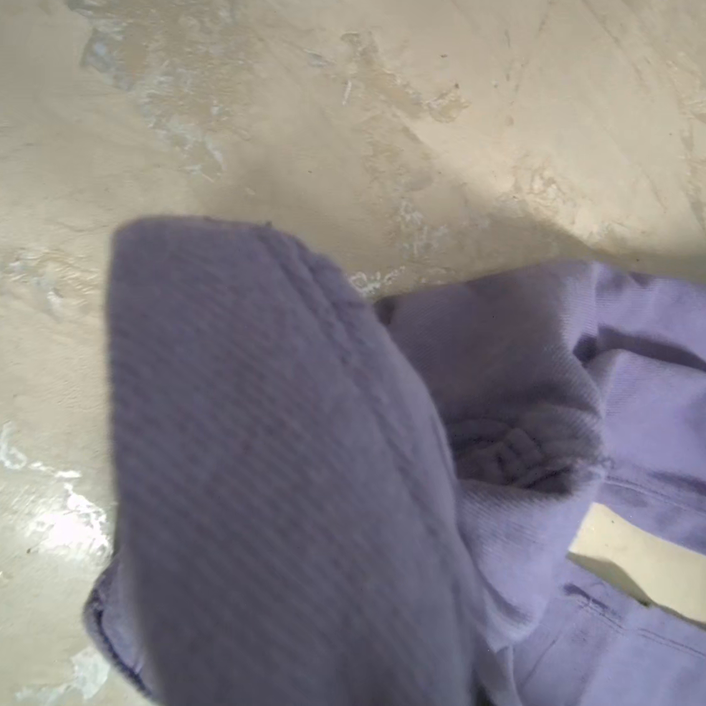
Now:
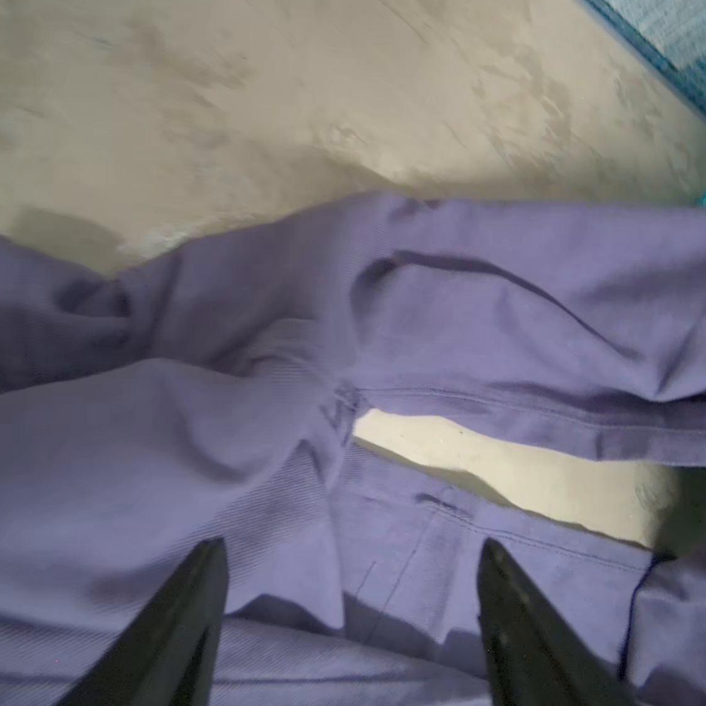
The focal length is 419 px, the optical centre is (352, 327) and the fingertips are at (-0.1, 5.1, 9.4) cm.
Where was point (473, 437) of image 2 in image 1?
[623, 527]
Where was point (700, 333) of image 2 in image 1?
out of view
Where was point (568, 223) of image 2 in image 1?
out of view
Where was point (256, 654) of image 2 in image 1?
out of view
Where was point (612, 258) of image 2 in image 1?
out of view
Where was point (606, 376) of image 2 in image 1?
out of view
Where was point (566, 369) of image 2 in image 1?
out of view
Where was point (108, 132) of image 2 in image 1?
[314, 164]
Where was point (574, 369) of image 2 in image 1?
out of view
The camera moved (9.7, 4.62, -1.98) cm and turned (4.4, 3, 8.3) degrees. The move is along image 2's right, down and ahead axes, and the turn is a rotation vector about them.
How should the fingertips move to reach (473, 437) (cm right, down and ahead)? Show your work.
Same point in image 1: (623, 527)
Lens distortion: small
Without the rotation = (623, 527) rotated by (-4.4, -3, -8.3) degrees = (630, 520)
Disparity in x = 630 - 473 = 157 px
Pixels from centre = 630 - 352 = 278 px
Depth = (focal length * move right - pixels from centre * move ahead) / disparity = (419 * 9.7 - 278 * (-1.98)) / 157 = (4064.3 - (-550.44)) / 157 = 4614.74 / 157 = 29.4 cm
Right of the camera ≈ 8.6 cm
Down from the camera ≈ 7.3 cm
From the fingertips = (right, down, depth) - fingertips = (8.6, 7.3, 29.4) - (-0.1, 5.1, 9.4) = (8.7, 2.2, 20.0) cm
Between the fingers? no
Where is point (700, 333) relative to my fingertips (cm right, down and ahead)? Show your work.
Same point in image 1: out of view, so can't triangulate
Estimated depth ≈ 24.8 cm
Right of the camera ≈ 20.8 cm
Down from the camera ≈ 0.3 cm
From the fingertips = (right, down, depth) - fingertips = (20.8, 0.3, 24.8) - (-0.1, 5.1, 9.4) = (20.9, -4.8, 15.4) cm
Between the fingers? no
